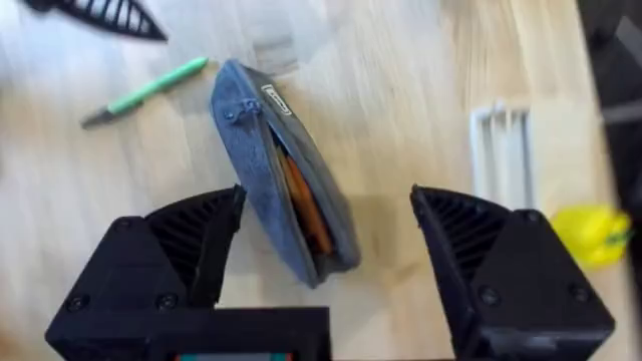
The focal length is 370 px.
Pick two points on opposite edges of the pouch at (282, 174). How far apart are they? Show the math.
Real span: about 23.7 cm
Endpoints: (221, 64), (337, 272)
Span in the image = sqrt((337 - 221)^2 + (272 - 64)^2) = 238 px
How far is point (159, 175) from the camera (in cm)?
39.5
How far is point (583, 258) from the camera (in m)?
0.36
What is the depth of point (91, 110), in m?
0.39
